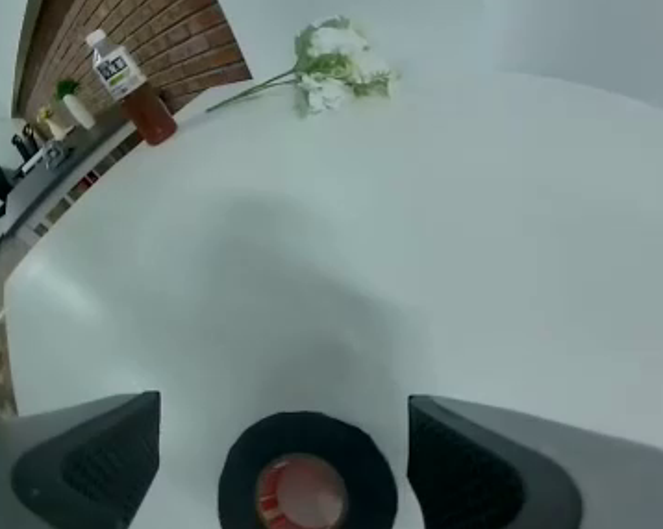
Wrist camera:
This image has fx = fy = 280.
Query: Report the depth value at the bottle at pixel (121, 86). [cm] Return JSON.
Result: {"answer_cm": 33.8}
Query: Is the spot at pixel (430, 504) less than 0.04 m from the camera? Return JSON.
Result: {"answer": false}
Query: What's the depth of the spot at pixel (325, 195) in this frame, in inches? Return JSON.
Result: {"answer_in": 9.4}
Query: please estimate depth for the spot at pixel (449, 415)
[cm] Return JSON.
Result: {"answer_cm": 6.9}
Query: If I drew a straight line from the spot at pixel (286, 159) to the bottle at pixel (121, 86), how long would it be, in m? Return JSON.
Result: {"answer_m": 0.355}
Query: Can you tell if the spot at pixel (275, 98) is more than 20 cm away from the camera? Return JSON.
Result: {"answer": true}
